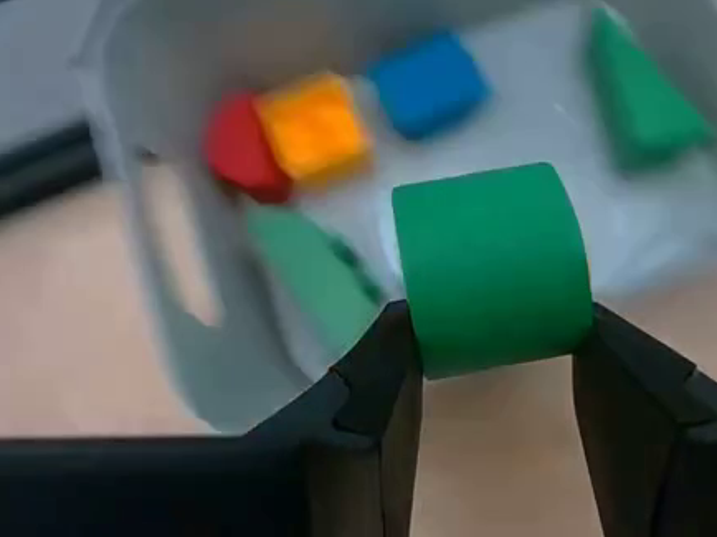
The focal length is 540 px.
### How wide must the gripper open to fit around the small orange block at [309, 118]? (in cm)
3.2

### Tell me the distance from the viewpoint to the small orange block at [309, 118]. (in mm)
194

